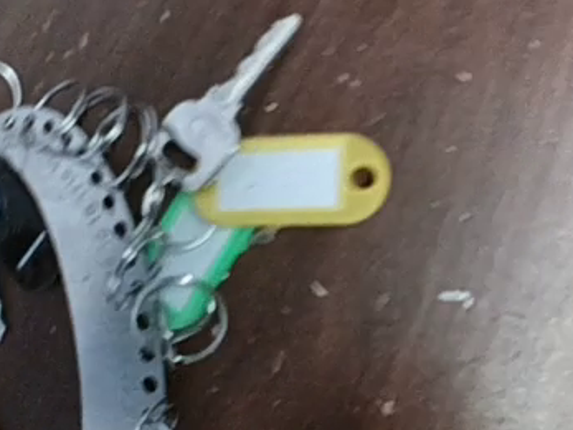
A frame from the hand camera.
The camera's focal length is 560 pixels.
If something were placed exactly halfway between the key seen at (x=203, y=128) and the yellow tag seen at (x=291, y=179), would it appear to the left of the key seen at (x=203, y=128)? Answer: No.
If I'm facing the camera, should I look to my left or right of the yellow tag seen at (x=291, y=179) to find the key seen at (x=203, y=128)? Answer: Right.
